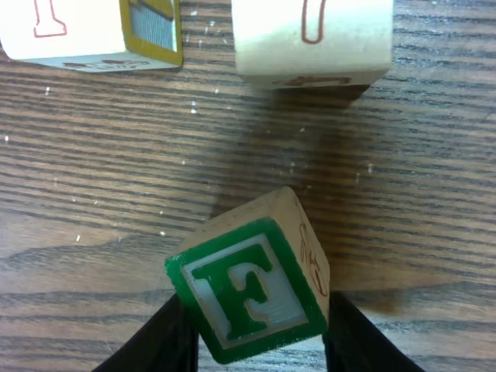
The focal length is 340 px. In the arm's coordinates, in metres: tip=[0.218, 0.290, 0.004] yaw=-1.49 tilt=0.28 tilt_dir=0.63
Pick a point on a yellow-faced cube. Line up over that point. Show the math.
Yellow-faced cube: pixel (92, 29)
Where the gripper would land: (268, 307)
Offset right in the image ≈ -0.035 m
Offset up in the image ≈ 0.071 m
Image right, in the arm's axes = (cos(yaw), sin(yaw)) = (cos(-1.49), sin(-1.49)) = (0.081, -0.997)
Image up, in the arm's axes = (-sin(yaw), cos(yaw)) = (0.997, 0.081)
Move = offset right × image right + offset up × image up = -0.035 × (0.081, -0.997) + 0.071 × (0.997, 0.081) = (0.068, 0.041) m
Goal = tip + move = (0.218, 0.290) + (0.068, 0.041) = (0.286, 0.331) m
Distance to move = √(0.068² + 0.041²) = 0.079 m
Lined up already (within 0.02 m)? 0.079 ≥ 0.02, so no
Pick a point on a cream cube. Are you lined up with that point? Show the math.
Cream cube: pixel (312, 37)
Where the gripper would land: (268, 307)
Offset right in the image ≈ 0.011 m
Offset up in the image ≈ 0.067 m
Image right, in the arm's axes = (cos(yaw), sin(yaw)) = (cos(-1.49), sin(-1.49)) = (0.081, -0.997)
Image up, in the arm's axes = (-sin(yaw), cos(yaw)) = (0.997, 0.081)
Move = offset right × image right + offset up × image up = 0.011 × (0.081, -0.997) + 0.067 × (0.997, 0.081) = (0.068, -0.006) m
Goal = tip + move = (0.218, 0.290) + (0.068, -0.006) = (0.286, 0.284) m
Distance to move = √(0.068² + (-0.006)²) = 0.068 m
Lined up (within 0.02 m)? 0.068 ≥ 0.02, so no
